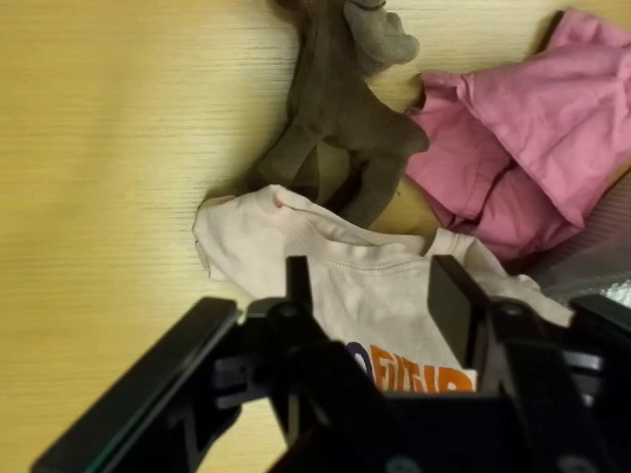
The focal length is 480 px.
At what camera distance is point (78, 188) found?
1.271 feet

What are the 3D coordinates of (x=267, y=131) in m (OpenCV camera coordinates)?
(-0.040, -0.087, 0.397)

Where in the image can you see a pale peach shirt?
(344,276)

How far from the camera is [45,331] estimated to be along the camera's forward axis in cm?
41.4

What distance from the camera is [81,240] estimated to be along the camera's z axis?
398 mm

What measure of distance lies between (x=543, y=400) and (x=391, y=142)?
30.6 centimetres

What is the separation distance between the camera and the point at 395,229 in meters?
0.431

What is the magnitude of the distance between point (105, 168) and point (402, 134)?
239 mm

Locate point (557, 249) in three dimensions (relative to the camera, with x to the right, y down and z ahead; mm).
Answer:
(204, 11, 420)

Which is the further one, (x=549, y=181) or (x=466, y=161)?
(x=466, y=161)

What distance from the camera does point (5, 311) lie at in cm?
40.5

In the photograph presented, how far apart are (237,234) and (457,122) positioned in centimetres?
19.6

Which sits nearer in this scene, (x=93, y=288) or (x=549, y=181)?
(x=549, y=181)

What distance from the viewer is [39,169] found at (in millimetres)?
380

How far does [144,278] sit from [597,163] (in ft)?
1.192

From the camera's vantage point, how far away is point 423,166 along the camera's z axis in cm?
40.1

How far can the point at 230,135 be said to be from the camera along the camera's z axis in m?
0.394
